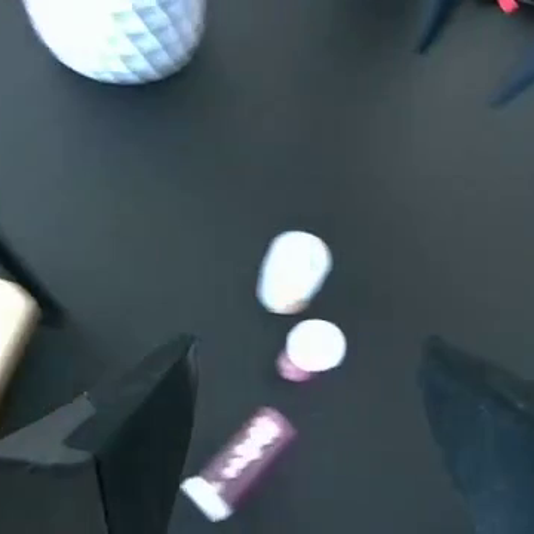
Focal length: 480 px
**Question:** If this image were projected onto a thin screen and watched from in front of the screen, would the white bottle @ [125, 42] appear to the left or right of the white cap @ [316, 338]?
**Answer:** left

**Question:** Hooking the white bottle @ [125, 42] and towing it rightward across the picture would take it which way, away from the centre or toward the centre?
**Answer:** toward the centre

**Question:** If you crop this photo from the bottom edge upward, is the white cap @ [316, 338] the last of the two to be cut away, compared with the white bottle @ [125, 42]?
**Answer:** no

